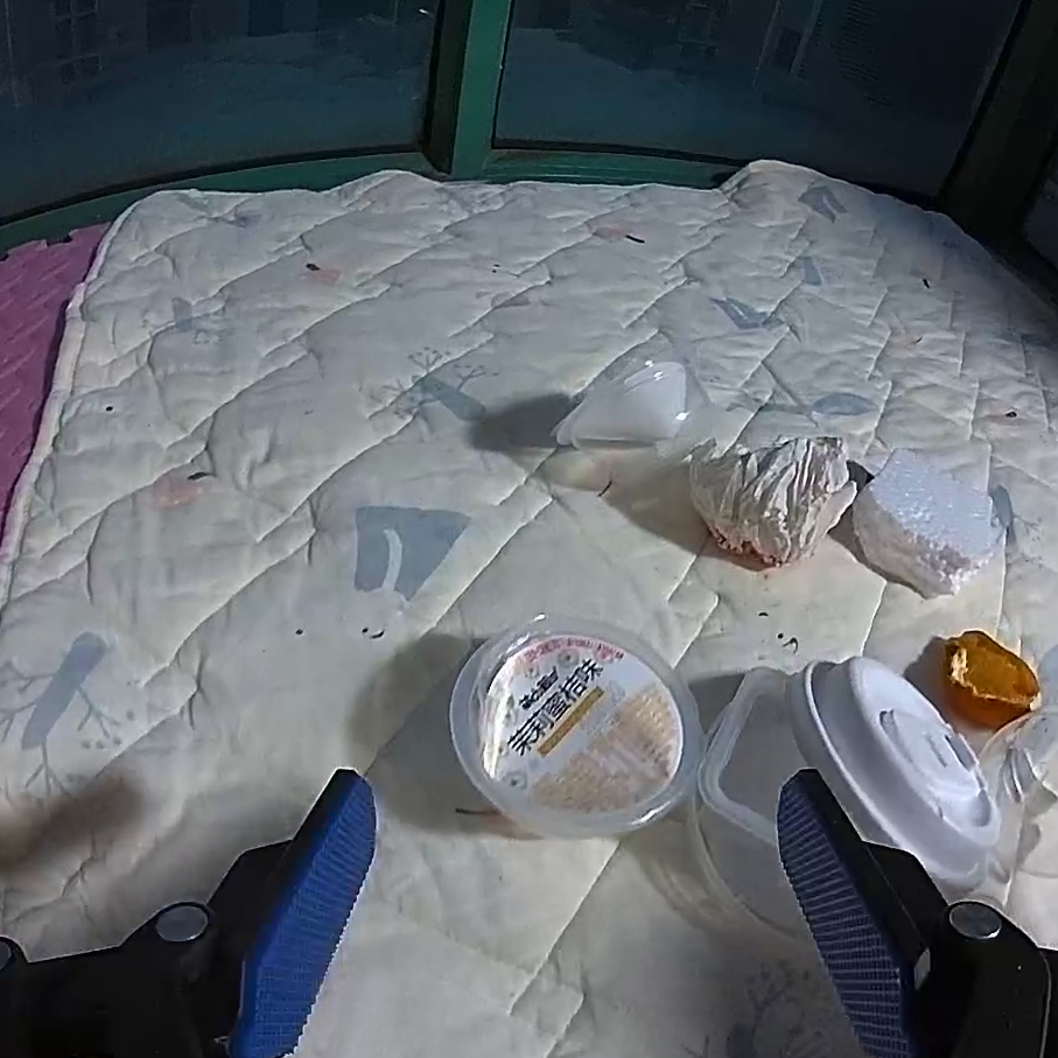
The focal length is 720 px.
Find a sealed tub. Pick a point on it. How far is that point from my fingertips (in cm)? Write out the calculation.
Where the fingertips would meet: pixel (569, 784), depth: about 13.1 cm
Sealed tub: pixel (573, 730), depth: about 20.0 cm
Forward = object depth - fingertip depth = 20.0 - 13.1 = 6.9 cm
Right of the fingertips: about 0.1 cm
Down from the fingertips: about 0.3 cm
Total distance = sqrt(forward^2 + right^2 + down^2) = sqrt(6.9^2 + 0.1^2 + 0.3^2) = 6.9 cm
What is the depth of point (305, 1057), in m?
0.156
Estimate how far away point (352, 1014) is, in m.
0.166
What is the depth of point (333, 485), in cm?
27.7
